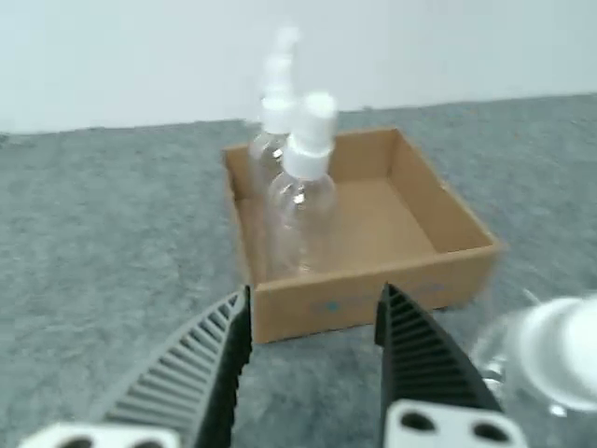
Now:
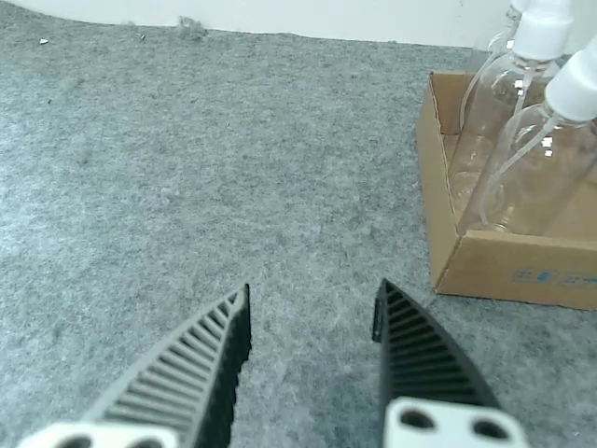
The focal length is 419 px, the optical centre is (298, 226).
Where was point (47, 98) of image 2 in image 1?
out of view
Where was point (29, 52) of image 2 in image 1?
out of view
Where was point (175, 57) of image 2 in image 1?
out of view
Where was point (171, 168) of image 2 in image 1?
out of view
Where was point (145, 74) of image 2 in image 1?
out of view
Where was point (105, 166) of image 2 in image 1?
out of view
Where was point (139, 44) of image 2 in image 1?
out of view
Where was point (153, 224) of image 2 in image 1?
out of view
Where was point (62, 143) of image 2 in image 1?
out of view
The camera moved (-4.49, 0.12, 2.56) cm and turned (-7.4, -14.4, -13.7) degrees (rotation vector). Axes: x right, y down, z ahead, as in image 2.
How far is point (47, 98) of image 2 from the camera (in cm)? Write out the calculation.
In image 1: out of view, so can't triangulate
Depth ≈ 33.7 cm
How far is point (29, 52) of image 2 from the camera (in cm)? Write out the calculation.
In image 1: out of view, so can't triangulate
Depth ≈ 38.4 cm
